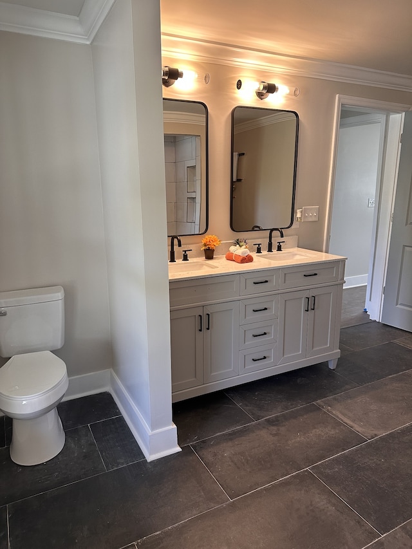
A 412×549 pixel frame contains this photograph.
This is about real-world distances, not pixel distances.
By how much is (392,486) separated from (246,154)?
2.27 m

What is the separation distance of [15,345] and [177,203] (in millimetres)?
1355

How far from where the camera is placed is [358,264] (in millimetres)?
5258

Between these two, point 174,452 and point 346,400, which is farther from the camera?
point 346,400

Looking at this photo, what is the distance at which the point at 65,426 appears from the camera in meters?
2.30

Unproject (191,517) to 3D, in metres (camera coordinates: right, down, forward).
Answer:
(-0.06, 1.05, 1.67)

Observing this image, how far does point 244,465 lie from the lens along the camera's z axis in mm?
1979

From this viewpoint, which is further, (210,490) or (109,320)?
(109,320)

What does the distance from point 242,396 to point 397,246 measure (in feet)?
7.42

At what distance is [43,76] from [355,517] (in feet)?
8.92

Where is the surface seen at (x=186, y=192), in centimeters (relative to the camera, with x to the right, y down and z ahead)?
(-14, -57, 270)

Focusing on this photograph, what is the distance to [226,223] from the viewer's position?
9.68 feet

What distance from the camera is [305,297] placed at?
273 cm

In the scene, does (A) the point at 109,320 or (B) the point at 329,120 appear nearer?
(A) the point at 109,320

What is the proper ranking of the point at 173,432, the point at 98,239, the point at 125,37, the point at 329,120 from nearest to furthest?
1. the point at 125,37
2. the point at 173,432
3. the point at 98,239
4. the point at 329,120

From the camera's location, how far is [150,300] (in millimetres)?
1866

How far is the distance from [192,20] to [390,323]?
3.23 metres

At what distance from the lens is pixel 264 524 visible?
1.63 meters

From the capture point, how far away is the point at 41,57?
2.16m

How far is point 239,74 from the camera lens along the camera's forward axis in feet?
9.15

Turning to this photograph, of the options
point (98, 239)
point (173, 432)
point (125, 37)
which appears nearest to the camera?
point (125, 37)

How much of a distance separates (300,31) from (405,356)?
2.59m

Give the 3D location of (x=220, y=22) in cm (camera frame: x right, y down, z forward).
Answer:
(8, -147, 227)
